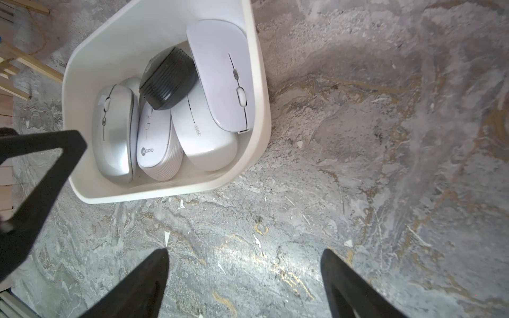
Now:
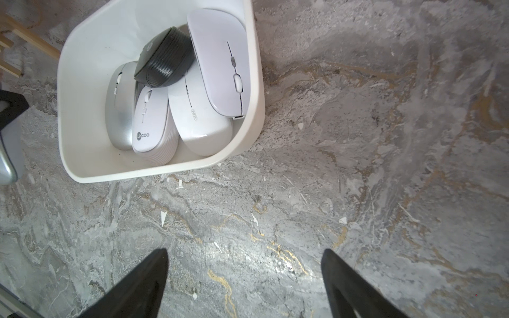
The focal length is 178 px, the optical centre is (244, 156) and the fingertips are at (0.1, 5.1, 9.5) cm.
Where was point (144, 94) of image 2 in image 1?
[147, 108]
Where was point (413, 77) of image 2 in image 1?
[417, 91]
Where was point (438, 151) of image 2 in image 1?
[448, 170]
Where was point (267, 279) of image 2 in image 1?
[273, 303]
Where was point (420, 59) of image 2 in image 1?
[425, 71]
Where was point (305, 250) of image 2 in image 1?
[310, 273]
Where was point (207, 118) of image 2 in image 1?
[211, 134]
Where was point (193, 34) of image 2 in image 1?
[193, 49]
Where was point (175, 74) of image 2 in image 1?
[176, 95]
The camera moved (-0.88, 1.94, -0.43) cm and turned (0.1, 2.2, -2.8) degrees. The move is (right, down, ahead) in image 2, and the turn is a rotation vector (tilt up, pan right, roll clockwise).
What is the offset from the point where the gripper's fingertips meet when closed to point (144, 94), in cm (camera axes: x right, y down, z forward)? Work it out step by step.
Match in image 1: (147, 108)
Lens distortion: small, but non-square pixels can throw off triangulation
Depth ≈ 21.6 cm
Right of the camera ≈ -12.1 cm
Down from the camera ≈ -7.0 cm
From the fingertips = (right, down, depth) − fingertips = (-12.1, -7.0, 21.6) − (0.1, 5.1, 9.5) = (-12.2, -12.1, 12.1) cm
Is that point where the fingertips would close? no
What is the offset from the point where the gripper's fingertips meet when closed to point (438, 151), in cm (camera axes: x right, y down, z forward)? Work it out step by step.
Match in image 1: (448, 170)
Lens distortion: small
Without the rotation = (448, 170) rotated by (-0.1, -2.2, 2.8) degrees = (432, 179)
Shift in y = 179 − 151 = 28 px
Pixels from centre = 179 − 156 = 23 px
Depth = (focal length × move down − pixels from centre × move ahead) / shift = (178 × 1.94 − 23 × (-0.43)) / 28 = (345.32 − (-9.89)) / 28 = 355.21 / 28 = 12.7 cm
Right of the camera = (x − centre x) × depth / focal length = (438 − 244) × 12.7 / 178 = 13.8 cm
Down from the camera = (y − centre y) × depth / focal length = (151 − 156) × 12.7 / 178 = -0.4 cm
From the fingertips = (right, down, depth) − fingertips = (13.8, -0.4, 12.7) − (0.1, 5.1, 9.5) = (13.7, -5.5, 3.2) cm
Is that point where the fingertips would close? no
